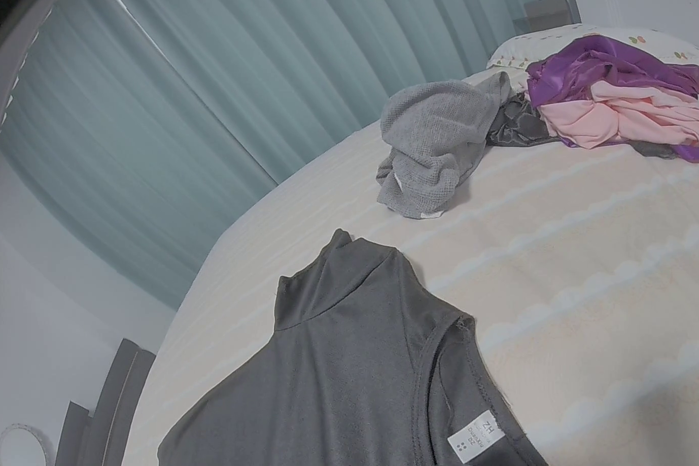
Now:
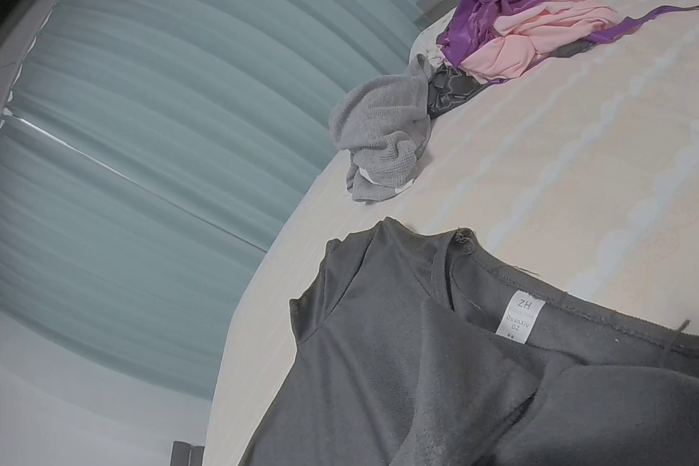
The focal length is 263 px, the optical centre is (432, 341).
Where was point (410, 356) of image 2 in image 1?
[377, 414]
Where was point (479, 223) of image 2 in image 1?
[484, 313]
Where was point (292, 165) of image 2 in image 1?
[335, 109]
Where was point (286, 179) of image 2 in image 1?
[323, 121]
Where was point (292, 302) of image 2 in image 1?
[282, 279]
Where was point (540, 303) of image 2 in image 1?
[500, 434]
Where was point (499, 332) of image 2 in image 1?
[454, 437]
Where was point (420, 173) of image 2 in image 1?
[452, 208]
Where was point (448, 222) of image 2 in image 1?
[456, 292]
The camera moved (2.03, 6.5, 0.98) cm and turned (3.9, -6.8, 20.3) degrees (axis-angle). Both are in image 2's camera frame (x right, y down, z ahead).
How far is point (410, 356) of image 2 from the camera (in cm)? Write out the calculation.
In image 1: (377, 414)
Lens distortion: small
Corrected for the turn = (377, 414) rotated by (-3.9, 6.8, -20.3) degrees = (439, 442)
Shift in y = 442 - 356 = 86 px
Pixels from centre = 442 - 341 = 101 px
Depth = (focal length * move down - pixels from centre * move ahead) / shift = (263 * 6.5 - 101 * 0.98) / 86 = (1709.5 - 98.98) / 86 = 1610.52 / 86 = 18.7 cm
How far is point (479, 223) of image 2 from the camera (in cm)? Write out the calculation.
In image 1: (484, 313)
Lens distortion: too large to triangulate
Estimated depth ≈ 19.1 cm
